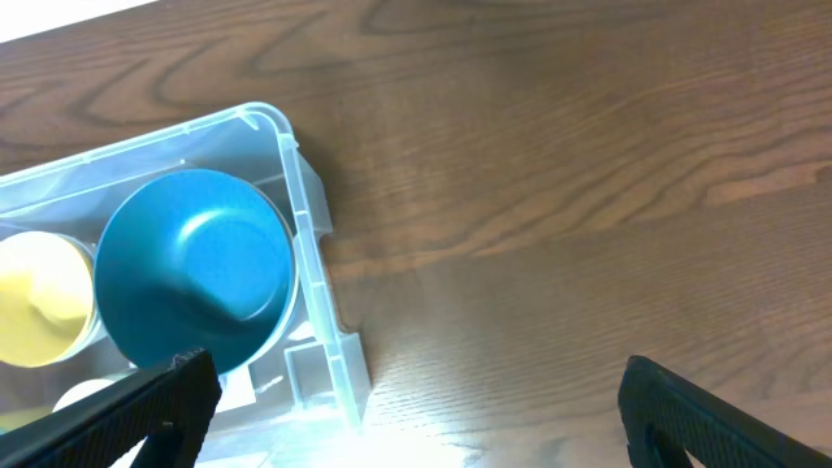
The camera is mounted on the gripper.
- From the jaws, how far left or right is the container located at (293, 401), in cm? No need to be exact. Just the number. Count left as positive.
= +12
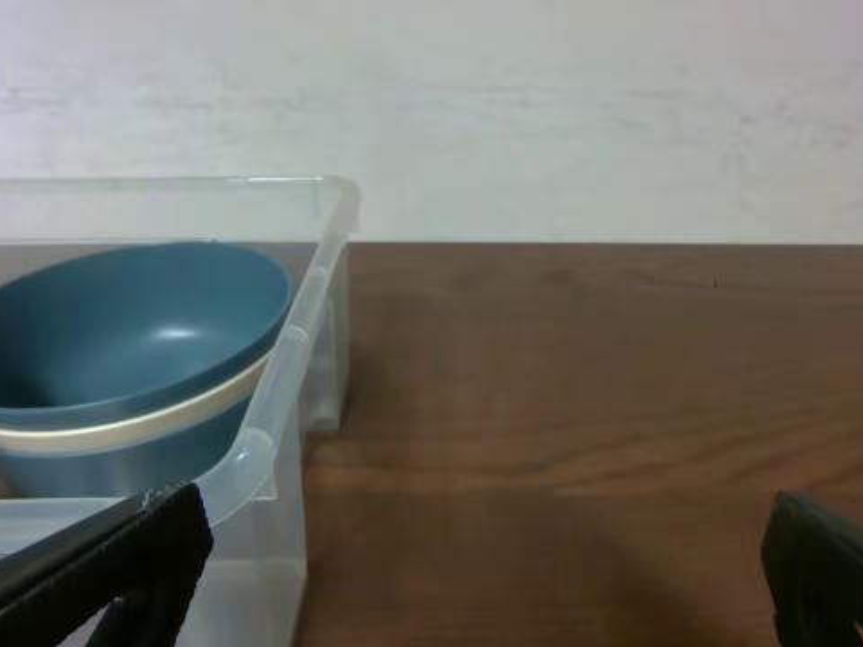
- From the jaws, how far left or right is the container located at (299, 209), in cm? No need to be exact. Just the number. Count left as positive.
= +12
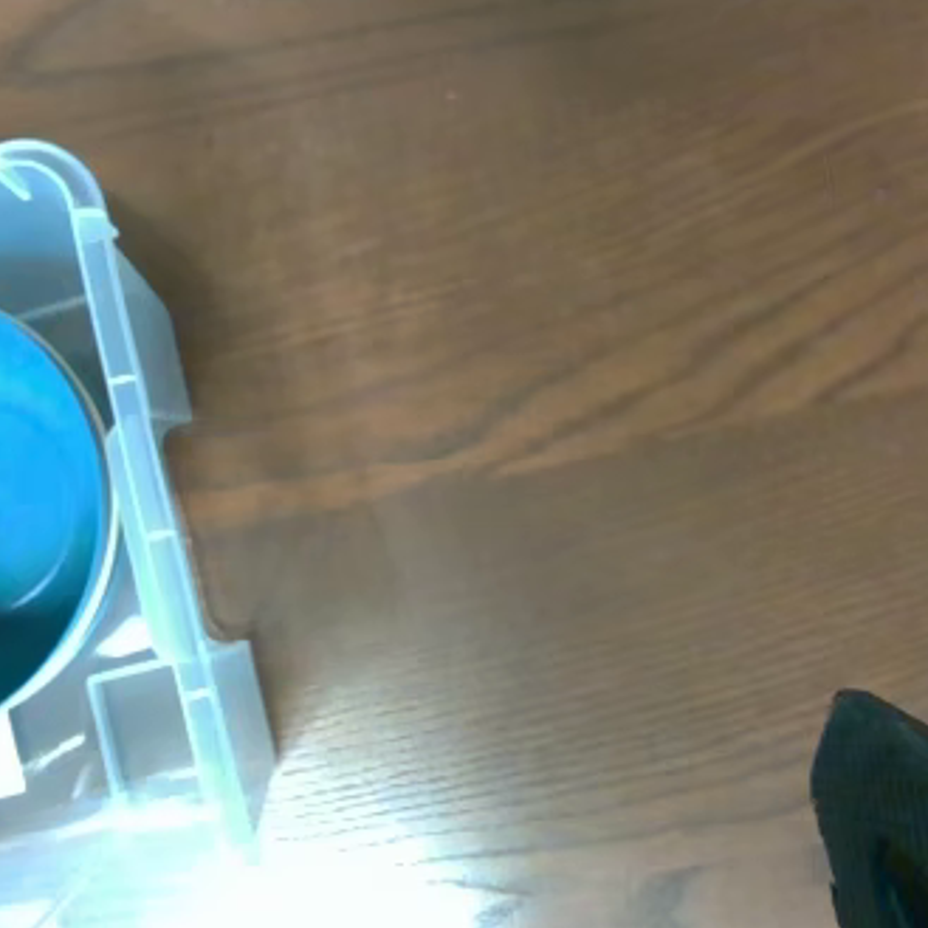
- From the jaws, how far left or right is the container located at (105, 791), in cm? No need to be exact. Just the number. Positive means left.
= +12
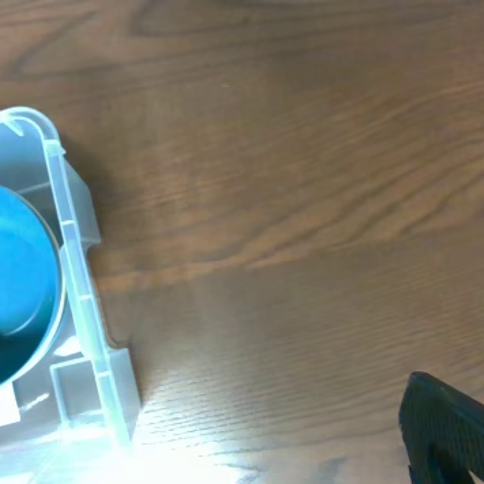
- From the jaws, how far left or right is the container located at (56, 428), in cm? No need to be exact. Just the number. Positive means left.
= +12
